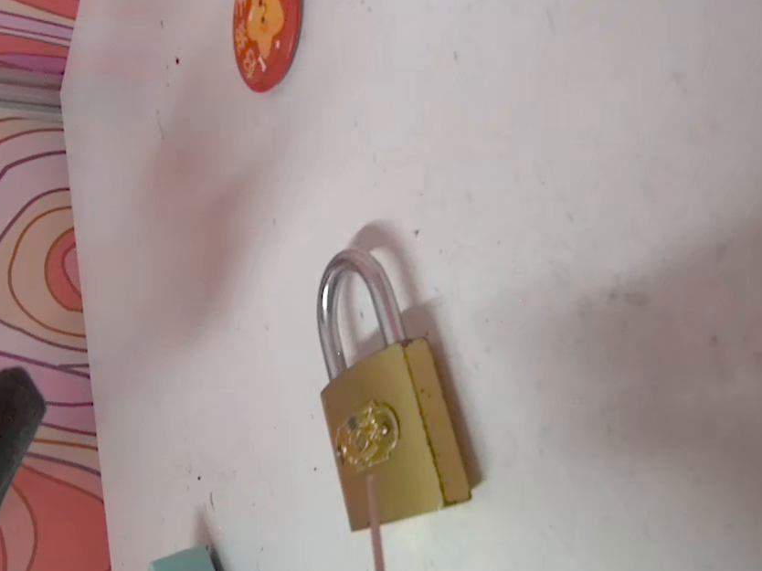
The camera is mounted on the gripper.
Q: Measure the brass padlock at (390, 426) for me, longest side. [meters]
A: Around 0.071 m.
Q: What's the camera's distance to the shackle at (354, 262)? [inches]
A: Around 6.9 in.
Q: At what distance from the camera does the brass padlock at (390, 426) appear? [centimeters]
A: Around 15.5 cm.
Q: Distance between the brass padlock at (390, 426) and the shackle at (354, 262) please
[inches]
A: Around 1.8 in.
